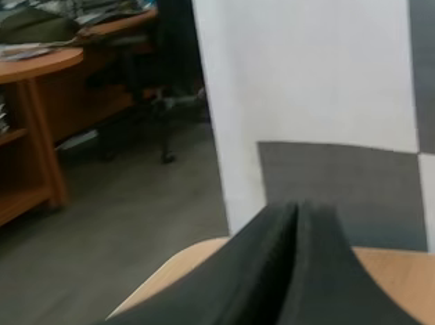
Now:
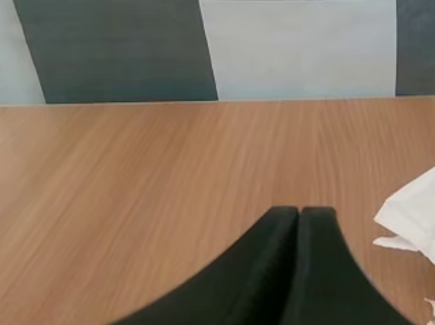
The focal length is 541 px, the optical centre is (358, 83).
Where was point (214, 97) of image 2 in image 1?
[425, 249]
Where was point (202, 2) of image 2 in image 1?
[422, 157]
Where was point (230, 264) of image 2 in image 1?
on the gripper
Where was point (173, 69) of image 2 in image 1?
[388, 218]
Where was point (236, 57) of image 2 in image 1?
out of view
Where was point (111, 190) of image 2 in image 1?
out of view
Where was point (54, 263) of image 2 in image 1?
out of view
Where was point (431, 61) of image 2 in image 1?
out of view
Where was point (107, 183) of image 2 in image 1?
out of view
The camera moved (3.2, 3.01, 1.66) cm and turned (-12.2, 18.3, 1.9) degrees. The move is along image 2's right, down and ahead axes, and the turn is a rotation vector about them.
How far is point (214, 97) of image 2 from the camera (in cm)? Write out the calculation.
Match in image 1: (425, 249)
Lens distortion: small
With the camera's turn undone = (425, 249) rotated by (12.2, -18.3, -1.9) degrees = (254, 130)
Shift in x = 254 - 214 = 40 px
Pixels from centre = 254 - 358 = -104 px
Depth = (focal length * move right - pixels from centre * move ahead) / shift = (541 * 3.2 - (-104) * 1.66) / 40 = (1731.2 - (-172.64)) / 40 = 1903.84 / 40 = 47.6 cm
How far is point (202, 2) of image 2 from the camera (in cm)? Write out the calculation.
Match in image 1: (422, 157)
Lens distortion: small
With the camera's turn undone = (422, 157) rotated by (12.2, -18.3, -1.9) degrees = (247, 41)
Shift in x = 247 - 202 = 45 px
Pixels from centre = 247 - 358 = -111 px
Depth = (focal length * move right - pixels from centre * move ahead) / shift = (541 * 3.2 - (-111) * 1.66) / 45 = (1731.2 - (-184.26)) / 45 = 1915.46 / 45 = 42.6 cm
